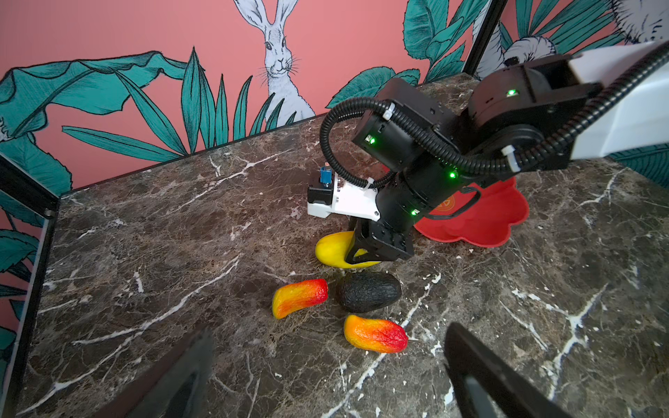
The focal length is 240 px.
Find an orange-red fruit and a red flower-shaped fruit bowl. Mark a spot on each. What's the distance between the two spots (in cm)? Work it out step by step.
Orange-red fruit: pixel (296, 296), depth ≈ 32.1 cm
Red flower-shaped fruit bowl: pixel (500, 209), depth ≈ 40.6 cm
Difference in the image plane ≈ 35.9 cm
Depth difference = 40.6 − 32.1 = 8.5 cm
Total distance = √(difference in the image plane² + depth difference²) = √(35.9² + 8.5²) = 36.9 cm
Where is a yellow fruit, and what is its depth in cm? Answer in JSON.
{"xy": [333, 246], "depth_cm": 34.8}
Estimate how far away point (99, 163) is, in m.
0.481
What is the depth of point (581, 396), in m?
0.285
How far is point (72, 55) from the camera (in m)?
0.372
